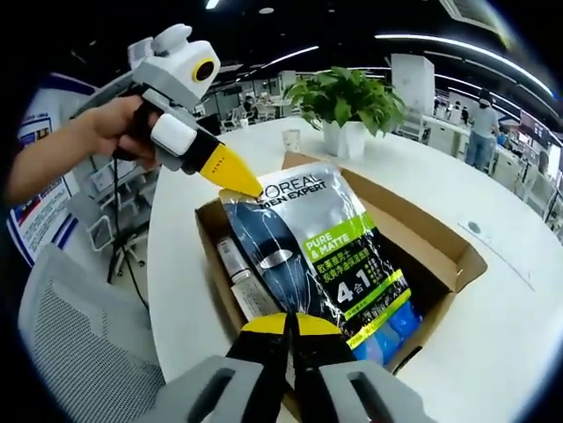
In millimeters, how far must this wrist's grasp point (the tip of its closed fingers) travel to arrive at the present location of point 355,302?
41

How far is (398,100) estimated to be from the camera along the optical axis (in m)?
0.393

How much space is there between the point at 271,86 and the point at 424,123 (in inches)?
205.12

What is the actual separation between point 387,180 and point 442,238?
0.255 metres

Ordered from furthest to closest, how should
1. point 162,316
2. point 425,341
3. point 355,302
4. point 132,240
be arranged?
1. point 132,240
2. point 162,316
3. point 355,302
4. point 425,341

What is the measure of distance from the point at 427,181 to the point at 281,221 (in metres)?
0.510

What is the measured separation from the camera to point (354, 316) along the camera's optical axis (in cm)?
12.7

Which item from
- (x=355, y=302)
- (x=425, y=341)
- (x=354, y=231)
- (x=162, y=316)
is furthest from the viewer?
(x=162, y=316)

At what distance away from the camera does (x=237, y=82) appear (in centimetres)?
479.1

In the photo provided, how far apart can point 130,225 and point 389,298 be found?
2342 millimetres

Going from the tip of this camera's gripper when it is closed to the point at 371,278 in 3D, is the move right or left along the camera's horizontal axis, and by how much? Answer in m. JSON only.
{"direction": "right", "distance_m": 0.057}

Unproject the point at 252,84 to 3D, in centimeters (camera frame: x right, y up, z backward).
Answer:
(-127.9, 488.8, -491.9)

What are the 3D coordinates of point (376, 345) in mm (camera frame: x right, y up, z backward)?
(70, -97, -118)

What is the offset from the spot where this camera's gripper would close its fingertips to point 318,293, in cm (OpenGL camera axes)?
(0.9, 0.7, -0.1)

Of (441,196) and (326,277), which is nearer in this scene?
(326,277)

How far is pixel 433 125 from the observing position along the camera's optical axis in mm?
1905

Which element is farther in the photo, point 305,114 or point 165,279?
point 305,114

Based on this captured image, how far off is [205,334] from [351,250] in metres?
0.201

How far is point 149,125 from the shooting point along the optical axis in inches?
3.73

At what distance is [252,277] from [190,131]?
0.466ft

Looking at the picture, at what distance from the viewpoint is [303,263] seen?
13.3 centimetres

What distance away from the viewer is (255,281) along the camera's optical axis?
0.175 metres

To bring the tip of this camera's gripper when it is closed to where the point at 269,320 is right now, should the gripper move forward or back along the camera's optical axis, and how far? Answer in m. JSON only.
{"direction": "back", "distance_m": 0.032}

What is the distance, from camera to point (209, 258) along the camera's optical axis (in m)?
0.180

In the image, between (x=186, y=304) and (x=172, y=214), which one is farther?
(x=172, y=214)

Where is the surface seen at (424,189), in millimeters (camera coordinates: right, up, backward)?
(350, 96, -387)

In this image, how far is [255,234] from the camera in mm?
129
